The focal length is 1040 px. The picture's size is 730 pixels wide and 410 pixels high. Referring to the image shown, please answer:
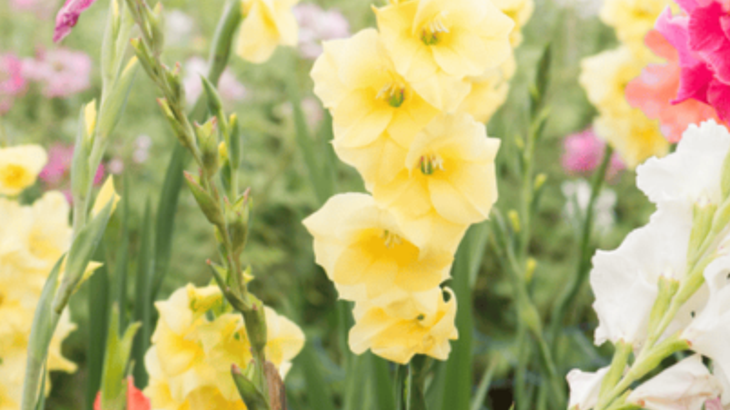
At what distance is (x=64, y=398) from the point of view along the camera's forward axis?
7.35 ft

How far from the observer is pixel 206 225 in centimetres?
219

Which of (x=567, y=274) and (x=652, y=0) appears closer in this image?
(x=652, y=0)

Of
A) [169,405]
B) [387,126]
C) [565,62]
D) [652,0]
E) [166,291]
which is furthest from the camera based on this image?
[565,62]

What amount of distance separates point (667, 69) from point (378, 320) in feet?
1.50

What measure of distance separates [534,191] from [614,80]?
0.27 metres

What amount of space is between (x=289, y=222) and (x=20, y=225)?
4.30 ft

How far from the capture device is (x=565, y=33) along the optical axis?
2.89m

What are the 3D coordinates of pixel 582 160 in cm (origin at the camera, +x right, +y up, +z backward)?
(51, 10, -243)

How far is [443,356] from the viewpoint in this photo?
814mm

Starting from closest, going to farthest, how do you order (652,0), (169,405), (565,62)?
1. (169,405)
2. (652,0)
3. (565,62)

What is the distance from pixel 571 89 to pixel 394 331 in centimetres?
216

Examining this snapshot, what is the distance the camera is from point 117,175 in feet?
7.28

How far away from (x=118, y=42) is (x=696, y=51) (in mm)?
459

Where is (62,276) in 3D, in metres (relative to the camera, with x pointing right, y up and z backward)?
(-0.24, -0.06, -0.85)

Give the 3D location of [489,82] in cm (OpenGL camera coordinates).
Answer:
(14, 14, -115)

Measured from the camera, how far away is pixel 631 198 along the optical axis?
249 centimetres

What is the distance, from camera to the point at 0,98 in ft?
6.88

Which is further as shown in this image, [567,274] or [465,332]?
[567,274]

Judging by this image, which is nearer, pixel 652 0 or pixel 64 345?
pixel 652 0

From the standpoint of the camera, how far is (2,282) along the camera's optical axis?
47.4 inches

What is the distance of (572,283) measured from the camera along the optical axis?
143cm

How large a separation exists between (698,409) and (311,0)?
235cm
